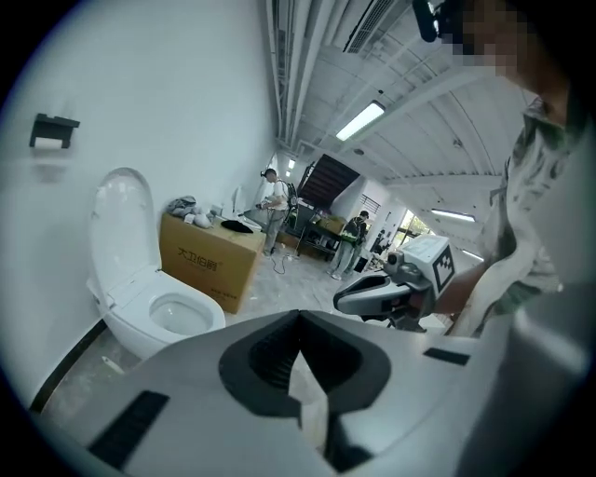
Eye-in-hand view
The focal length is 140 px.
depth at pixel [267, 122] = 2.34 m
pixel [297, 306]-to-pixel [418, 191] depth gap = 1.44 m
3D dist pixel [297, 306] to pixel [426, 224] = 5.44 m
